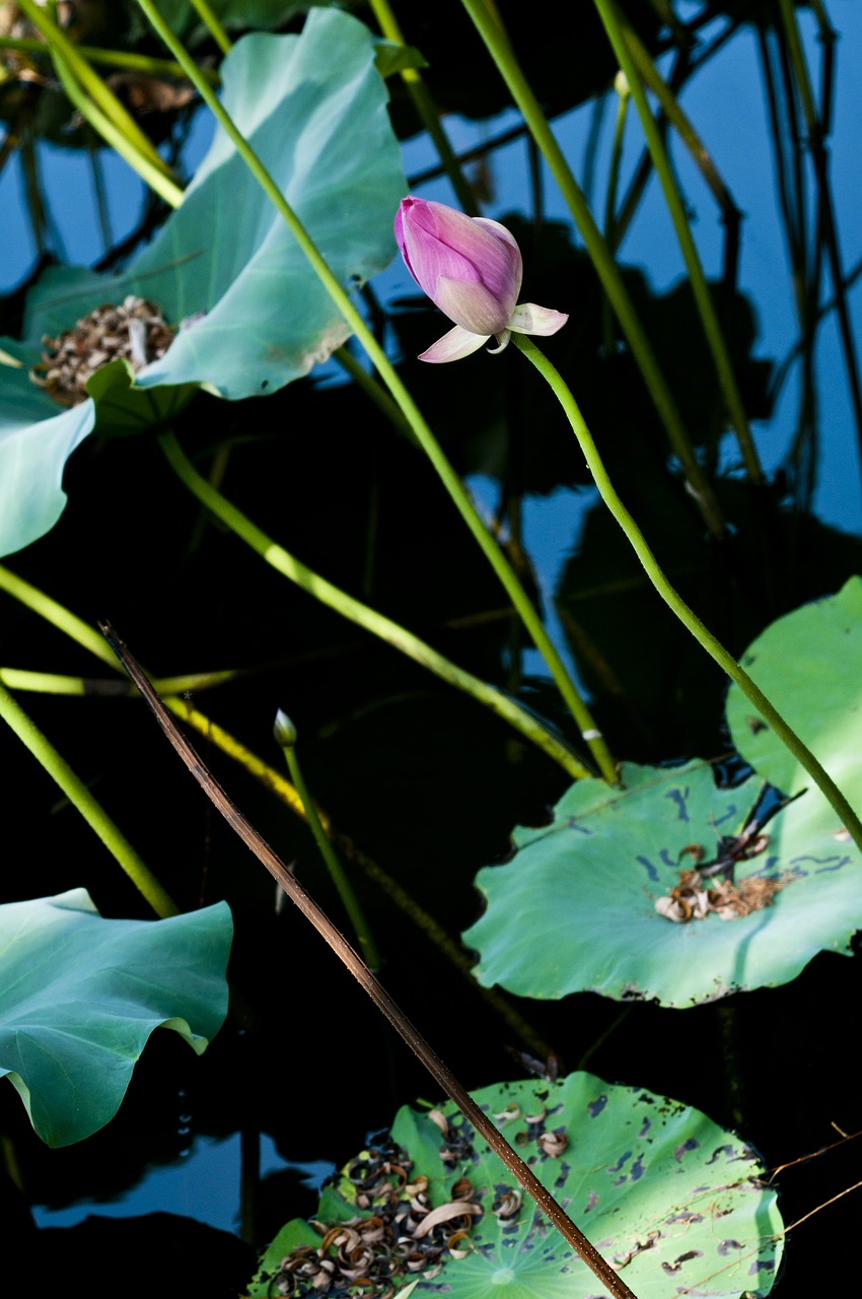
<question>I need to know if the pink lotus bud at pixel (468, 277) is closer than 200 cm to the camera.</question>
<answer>Yes.</answer>
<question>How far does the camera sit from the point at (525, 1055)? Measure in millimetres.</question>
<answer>1290 mm.</answer>
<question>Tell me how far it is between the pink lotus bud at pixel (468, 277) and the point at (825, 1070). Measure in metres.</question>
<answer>0.589 m.</answer>
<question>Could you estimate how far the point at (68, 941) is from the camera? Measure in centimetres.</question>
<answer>124.0 cm.</answer>
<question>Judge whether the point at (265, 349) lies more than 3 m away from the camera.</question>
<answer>No.</answer>
